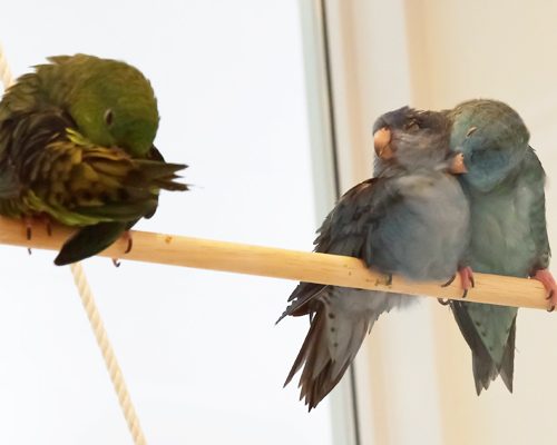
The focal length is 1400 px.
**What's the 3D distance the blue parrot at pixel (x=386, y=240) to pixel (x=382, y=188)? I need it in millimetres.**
27

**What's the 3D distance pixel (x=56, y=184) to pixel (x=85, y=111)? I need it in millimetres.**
39

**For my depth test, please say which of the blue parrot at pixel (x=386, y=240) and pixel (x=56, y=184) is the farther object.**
blue parrot at pixel (x=386, y=240)

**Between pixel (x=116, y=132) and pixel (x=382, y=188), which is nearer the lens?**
pixel (x=116, y=132)

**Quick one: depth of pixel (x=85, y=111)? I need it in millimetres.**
494

